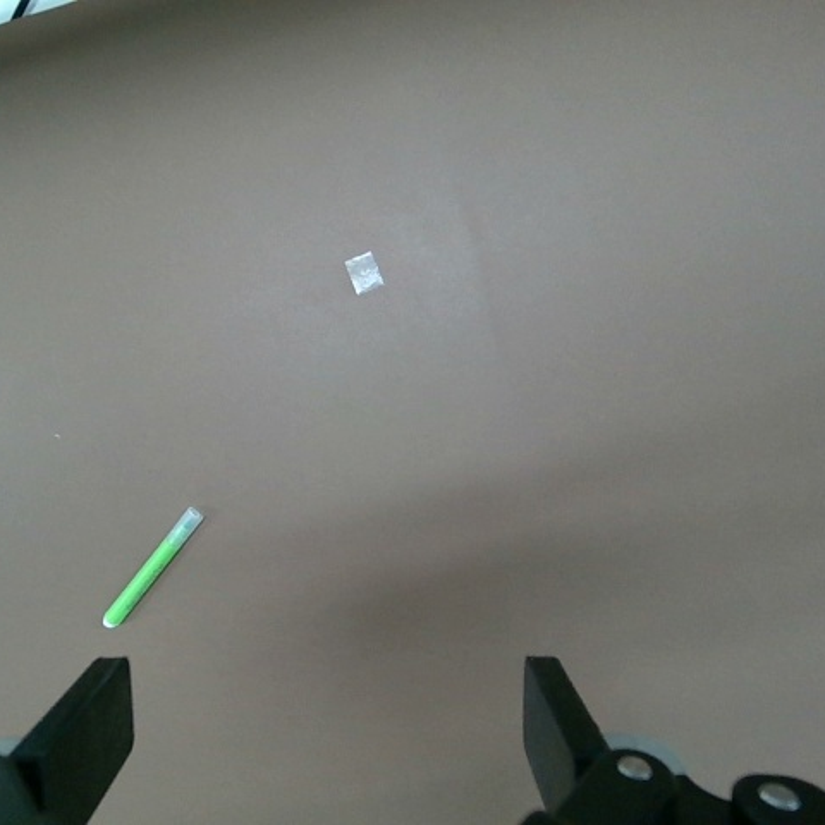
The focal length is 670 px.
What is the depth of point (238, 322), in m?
0.563
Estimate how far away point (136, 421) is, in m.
0.578
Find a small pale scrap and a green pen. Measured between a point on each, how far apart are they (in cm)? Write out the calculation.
Small pale scrap: pixel (363, 270), depth ≈ 55.2 cm
Green pen: pixel (184, 528), depth ≈ 57.8 cm
Difference in the image plane ≈ 26.8 cm
Depth difference = 57.8 - 55.2 = 2.6 cm
Distance = √(difference in the image plane² + depth difference²) = √(26.8² + 2.6²) = 26.9 cm
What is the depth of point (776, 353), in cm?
53.3
